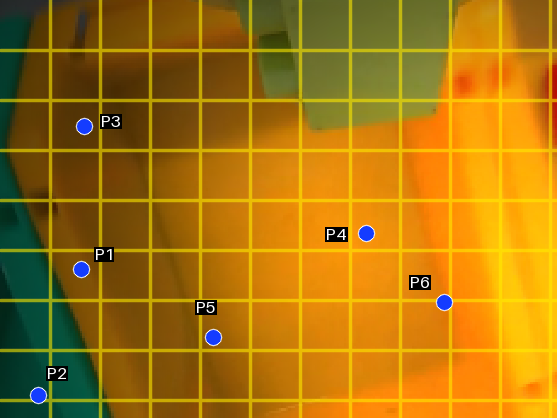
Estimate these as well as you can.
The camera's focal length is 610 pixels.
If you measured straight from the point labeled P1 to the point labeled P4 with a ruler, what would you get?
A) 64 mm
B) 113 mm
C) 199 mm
B
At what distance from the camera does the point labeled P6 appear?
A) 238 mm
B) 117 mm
A
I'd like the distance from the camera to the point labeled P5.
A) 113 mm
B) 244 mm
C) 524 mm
B
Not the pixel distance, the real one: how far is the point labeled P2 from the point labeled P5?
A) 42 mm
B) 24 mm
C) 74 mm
C
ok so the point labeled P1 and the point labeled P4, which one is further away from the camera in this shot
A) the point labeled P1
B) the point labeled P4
B
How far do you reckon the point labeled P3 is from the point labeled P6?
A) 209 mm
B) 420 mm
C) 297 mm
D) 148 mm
D
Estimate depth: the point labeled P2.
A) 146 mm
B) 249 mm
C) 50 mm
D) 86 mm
B
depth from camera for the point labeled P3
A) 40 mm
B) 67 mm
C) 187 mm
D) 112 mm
C
